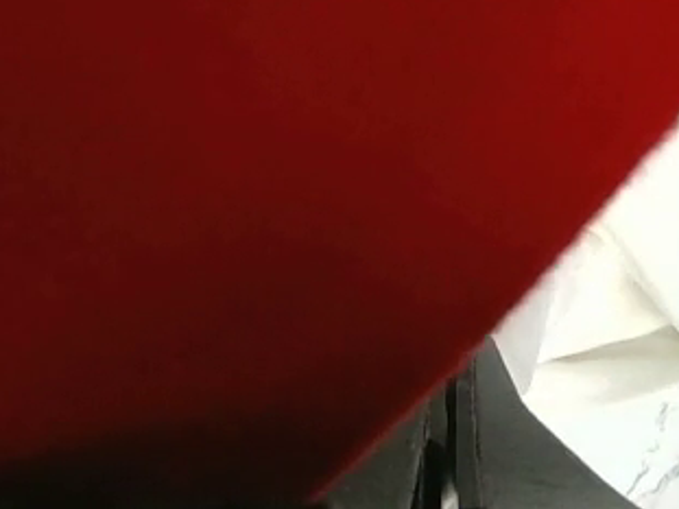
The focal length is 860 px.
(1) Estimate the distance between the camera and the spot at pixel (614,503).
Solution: Estimated at 7.5 centimeters.
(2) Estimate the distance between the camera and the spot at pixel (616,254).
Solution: Estimated at 28.7 centimeters.
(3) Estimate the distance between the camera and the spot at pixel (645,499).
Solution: Estimated at 32.4 centimeters.
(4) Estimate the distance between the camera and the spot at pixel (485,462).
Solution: Estimated at 8.9 centimeters.
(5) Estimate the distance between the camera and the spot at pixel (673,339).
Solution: Estimated at 30.9 centimeters.
